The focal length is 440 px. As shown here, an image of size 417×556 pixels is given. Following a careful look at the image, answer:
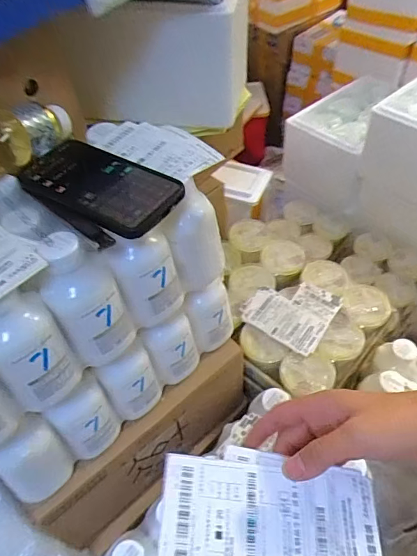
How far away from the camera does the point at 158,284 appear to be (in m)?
0.466

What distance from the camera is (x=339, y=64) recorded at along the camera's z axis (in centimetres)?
149.6

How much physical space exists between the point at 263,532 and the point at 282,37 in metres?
1.645

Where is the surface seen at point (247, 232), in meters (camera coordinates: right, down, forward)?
(0.079, -0.093, 0.893)

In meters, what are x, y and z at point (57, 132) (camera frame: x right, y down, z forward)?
(-0.174, -0.167, 0.503)

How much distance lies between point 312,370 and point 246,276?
0.717 ft

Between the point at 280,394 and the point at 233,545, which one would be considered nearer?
the point at 233,545

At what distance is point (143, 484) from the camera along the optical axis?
67.5 centimetres

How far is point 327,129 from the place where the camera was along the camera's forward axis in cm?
109.3

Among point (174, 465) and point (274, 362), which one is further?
point (274, 362)

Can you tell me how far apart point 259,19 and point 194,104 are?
85.1 centimetres

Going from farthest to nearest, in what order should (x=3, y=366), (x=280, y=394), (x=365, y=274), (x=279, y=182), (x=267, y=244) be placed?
(x=279, y=182) > (x=365, y=274) > (x=267, y=244) > (x=280, y=394) > (x=3, y=366)

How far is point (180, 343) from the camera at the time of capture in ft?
1.850

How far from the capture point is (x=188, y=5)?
1.916 ft

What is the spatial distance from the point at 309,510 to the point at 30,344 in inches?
10.72

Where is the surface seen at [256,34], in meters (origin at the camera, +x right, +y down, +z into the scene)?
(0.172, -0.866, 1.553)

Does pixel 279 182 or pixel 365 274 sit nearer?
pixel 365 274

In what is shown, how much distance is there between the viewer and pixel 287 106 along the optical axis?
5.785 feet

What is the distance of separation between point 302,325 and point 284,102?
129.9 cm

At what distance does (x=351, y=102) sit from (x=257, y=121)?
404mm

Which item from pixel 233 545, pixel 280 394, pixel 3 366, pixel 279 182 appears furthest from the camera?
pixel 279 182

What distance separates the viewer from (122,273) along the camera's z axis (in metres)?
0.436

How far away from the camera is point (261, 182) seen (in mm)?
1101
